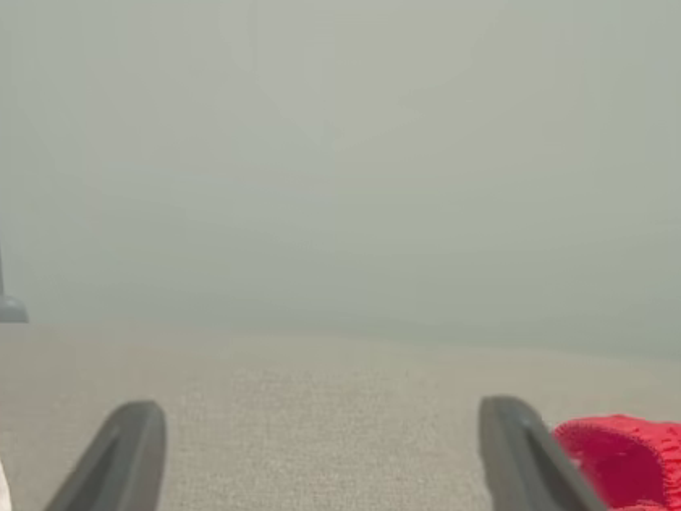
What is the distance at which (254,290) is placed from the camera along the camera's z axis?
874mm

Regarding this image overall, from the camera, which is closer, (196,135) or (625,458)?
(625,458)

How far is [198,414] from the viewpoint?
0.43 meters

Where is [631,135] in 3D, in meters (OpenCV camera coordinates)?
(0.290, -0.118, 0.814)

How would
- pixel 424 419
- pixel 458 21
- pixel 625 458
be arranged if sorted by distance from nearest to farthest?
pixel 625 458 < pixel 424 419 < pixel 458 21

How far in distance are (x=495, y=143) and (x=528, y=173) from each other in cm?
4.7

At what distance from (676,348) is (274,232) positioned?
466 millimetres

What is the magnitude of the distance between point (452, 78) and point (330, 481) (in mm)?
521

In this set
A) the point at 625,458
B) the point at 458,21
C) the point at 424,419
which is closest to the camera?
the point at 625,458

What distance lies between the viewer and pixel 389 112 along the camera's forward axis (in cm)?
81.0

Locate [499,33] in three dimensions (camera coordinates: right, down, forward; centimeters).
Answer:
(14.9, -20.8, 78.5)

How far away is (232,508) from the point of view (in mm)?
348

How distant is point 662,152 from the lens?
0.82m

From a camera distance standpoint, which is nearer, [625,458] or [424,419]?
[625,458]

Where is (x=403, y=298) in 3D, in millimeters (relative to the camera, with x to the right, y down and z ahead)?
(69, 48, 876)

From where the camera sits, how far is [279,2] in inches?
30.64

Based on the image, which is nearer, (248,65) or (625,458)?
(625,458)

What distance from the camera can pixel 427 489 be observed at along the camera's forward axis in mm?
372

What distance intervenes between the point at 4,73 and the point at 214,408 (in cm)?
52.1

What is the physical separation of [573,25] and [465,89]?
115mm

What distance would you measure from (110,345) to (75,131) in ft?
1.24

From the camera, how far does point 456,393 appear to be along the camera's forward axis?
47.2 centimetres

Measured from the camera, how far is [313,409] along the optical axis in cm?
43.8
